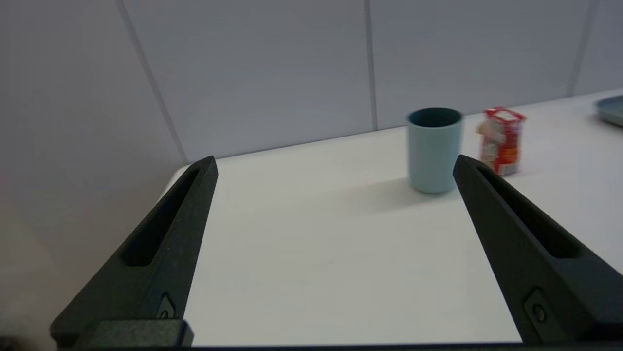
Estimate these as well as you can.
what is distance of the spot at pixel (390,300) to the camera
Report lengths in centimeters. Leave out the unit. 30.8
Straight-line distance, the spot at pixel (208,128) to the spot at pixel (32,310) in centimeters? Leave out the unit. 74.3
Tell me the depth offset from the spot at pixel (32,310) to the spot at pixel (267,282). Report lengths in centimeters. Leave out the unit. -48.6
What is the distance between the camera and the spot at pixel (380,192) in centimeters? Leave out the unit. 46.7
